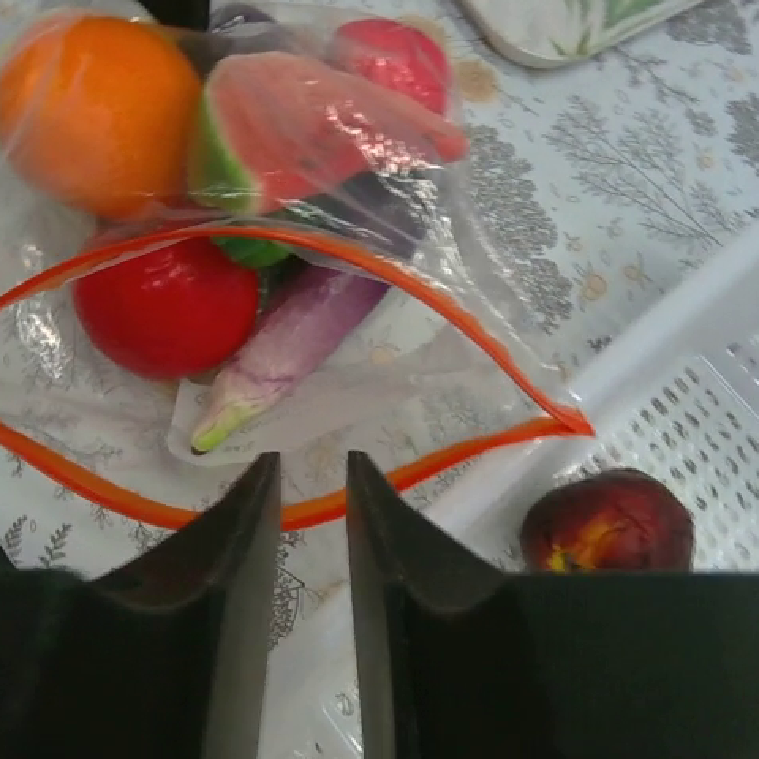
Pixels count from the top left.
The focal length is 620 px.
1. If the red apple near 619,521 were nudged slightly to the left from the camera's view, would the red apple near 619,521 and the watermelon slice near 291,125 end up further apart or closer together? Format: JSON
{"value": "closer together"}
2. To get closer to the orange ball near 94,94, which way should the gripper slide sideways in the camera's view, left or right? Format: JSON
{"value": "left"}
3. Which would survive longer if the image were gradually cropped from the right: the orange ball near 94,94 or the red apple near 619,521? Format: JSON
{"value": "the orange ball"}
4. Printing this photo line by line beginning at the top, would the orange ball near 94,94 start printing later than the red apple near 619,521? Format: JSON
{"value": "no"}
